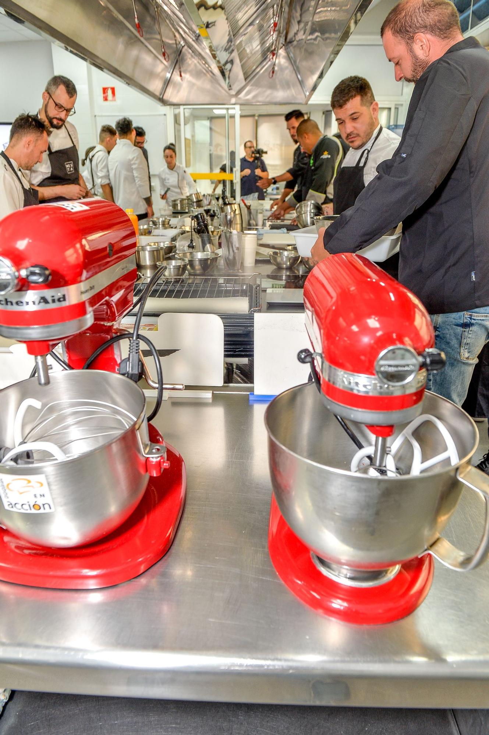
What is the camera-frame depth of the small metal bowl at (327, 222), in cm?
176.9
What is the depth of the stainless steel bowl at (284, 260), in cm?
174.3
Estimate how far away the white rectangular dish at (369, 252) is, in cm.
136.7
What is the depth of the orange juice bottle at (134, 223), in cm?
144.4
